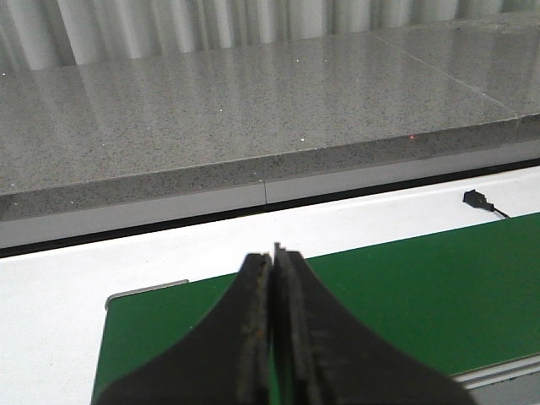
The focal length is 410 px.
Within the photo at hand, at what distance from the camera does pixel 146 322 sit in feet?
1.217

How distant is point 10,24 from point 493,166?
1066 mm

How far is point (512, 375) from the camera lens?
31.1 cm

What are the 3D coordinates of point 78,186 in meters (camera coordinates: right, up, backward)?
(-0.249, -0.004, -0.541)

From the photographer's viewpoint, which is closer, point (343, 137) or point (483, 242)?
point (483, 242)

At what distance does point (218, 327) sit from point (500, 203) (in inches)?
23.94

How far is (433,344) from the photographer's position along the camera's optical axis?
32.9cm

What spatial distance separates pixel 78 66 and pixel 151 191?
62.1 cm

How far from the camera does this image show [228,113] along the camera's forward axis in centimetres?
69.7

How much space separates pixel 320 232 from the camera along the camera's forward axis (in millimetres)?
566

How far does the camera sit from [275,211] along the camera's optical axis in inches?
24.41

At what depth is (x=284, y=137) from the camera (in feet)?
1.984

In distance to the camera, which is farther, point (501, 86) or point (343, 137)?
point (501, 86)

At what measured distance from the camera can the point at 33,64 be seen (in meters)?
1.013

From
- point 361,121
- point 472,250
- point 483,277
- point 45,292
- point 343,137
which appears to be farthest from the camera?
point 361,121

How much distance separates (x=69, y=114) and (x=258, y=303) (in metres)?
0.762

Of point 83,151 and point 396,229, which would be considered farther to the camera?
point 83,151

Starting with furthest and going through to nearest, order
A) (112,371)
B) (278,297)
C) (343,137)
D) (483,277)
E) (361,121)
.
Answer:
1. (361,121)
2. (343,137)
3. (483,277)
4. (112,371)
5. (278,297)

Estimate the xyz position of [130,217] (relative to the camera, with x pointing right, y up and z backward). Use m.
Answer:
(-0.198, -0.047, -0.586)

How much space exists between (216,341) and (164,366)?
1.1 centimetres

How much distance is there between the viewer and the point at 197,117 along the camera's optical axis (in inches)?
27.16

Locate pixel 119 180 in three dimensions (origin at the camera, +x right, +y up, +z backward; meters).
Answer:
(-0.199, 0.005, -0.546)

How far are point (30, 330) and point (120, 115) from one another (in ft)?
1.269
